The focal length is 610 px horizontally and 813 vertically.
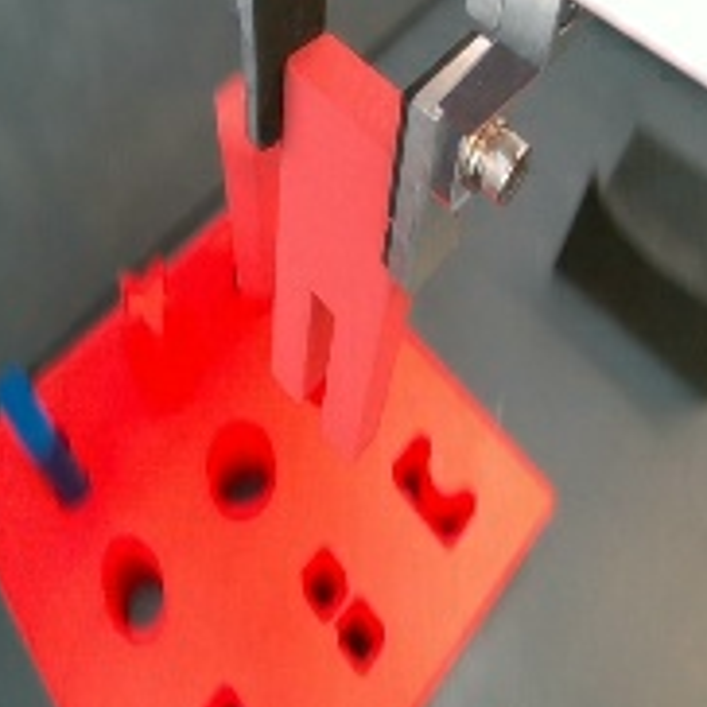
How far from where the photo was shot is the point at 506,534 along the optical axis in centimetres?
32.0

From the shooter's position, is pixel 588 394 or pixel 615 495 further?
pixel 588 394

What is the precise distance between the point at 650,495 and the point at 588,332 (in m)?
0.090

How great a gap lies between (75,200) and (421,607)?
289mm

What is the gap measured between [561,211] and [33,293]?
0.381m

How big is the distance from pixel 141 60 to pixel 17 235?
0.123 metres

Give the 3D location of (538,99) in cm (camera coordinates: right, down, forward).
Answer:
(15.7, -16.3, 52.0)

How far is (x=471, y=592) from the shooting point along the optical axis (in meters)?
0.308

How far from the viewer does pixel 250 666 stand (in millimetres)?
287

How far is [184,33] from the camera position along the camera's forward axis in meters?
0.421

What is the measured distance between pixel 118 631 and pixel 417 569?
146 millimetres

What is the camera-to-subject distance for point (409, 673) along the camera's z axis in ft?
0.955

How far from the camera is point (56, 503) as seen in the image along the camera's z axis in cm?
30.8

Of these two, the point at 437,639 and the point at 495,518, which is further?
the point at 495,518

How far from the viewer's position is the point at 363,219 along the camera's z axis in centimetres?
14.7

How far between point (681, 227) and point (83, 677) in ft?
1.461

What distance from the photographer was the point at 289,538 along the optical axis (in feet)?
1.018

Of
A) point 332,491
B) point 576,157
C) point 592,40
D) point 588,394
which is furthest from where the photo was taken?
point 592,40

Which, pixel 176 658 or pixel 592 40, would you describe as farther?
pixel 592 40

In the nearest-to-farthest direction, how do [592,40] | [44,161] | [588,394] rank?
[44,161] → [588,394] → [592,40]

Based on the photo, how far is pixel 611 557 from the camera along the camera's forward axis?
37.1 centimetres

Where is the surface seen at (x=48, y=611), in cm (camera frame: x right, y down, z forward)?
(-14.7, 9.4, 28.8)

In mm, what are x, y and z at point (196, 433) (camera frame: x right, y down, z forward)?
(-86, 32, 328)
